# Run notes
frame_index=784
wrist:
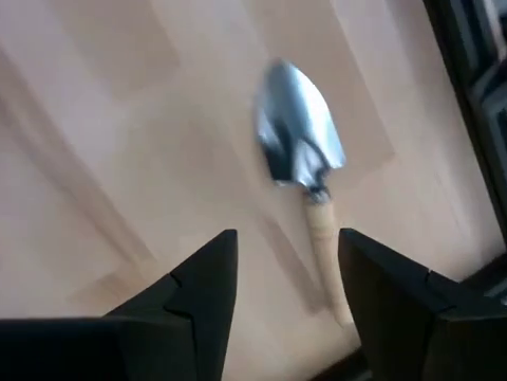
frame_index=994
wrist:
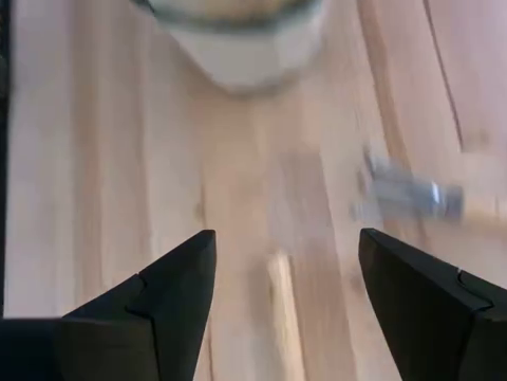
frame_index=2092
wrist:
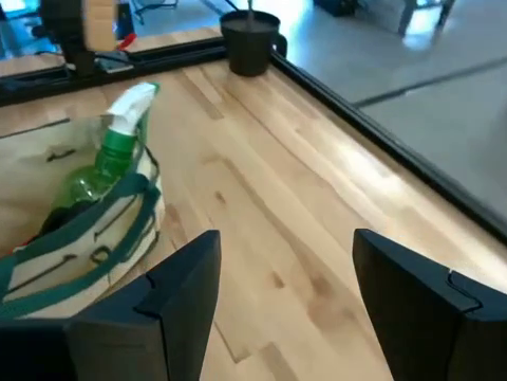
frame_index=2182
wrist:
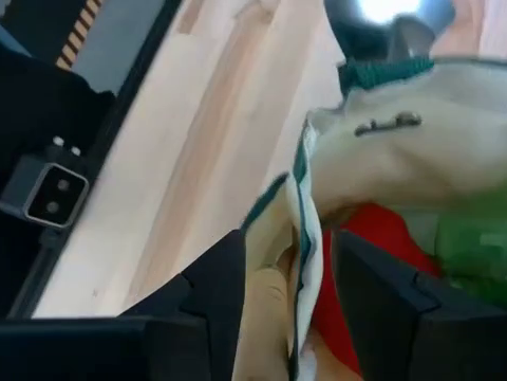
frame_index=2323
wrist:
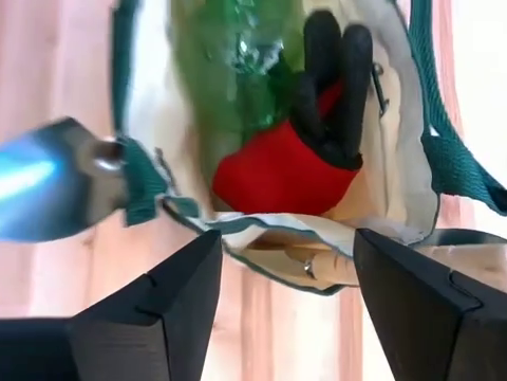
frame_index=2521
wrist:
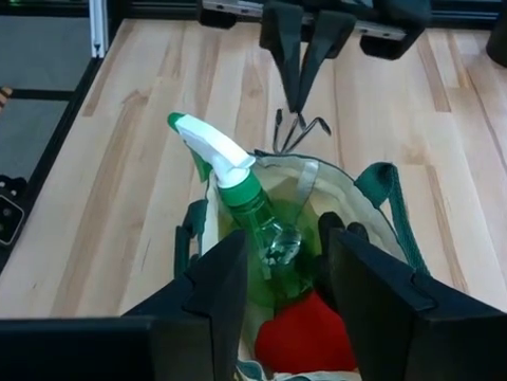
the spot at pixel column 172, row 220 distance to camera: 0.40m
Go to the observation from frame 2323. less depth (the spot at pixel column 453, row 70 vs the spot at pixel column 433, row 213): the spot at pixel column 433, row 213
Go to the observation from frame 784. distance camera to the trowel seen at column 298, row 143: 0.21m
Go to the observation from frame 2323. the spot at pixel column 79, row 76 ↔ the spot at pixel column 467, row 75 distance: 0.34m
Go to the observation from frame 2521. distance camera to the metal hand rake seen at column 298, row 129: 0.47m
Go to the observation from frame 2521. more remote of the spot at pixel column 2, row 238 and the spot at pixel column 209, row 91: the spot at pixel column 209, row 91
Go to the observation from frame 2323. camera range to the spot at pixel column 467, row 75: 0.30m
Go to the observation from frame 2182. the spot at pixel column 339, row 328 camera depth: 0.18m
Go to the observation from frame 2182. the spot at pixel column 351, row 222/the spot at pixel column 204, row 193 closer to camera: the spot at pixel column 351, row 222
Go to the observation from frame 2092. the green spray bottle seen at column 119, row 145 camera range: 0.34m
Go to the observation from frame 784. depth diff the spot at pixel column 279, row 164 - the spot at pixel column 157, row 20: 0.03m
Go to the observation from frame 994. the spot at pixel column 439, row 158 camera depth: 0.21m
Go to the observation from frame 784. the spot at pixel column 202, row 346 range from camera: 0.07m
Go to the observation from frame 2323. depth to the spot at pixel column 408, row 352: 0.08m
